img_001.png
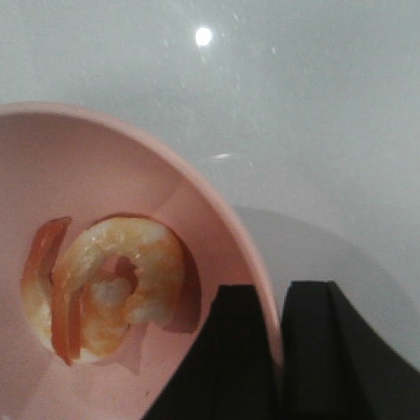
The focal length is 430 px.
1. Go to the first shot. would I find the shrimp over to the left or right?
left
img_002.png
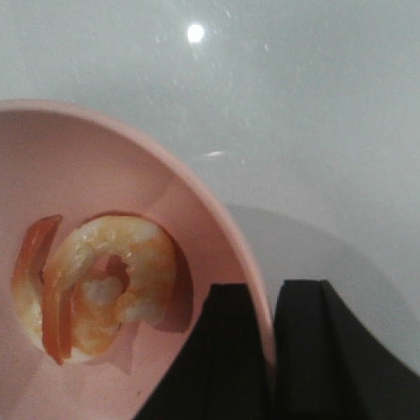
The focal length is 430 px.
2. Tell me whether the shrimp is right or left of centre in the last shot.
left
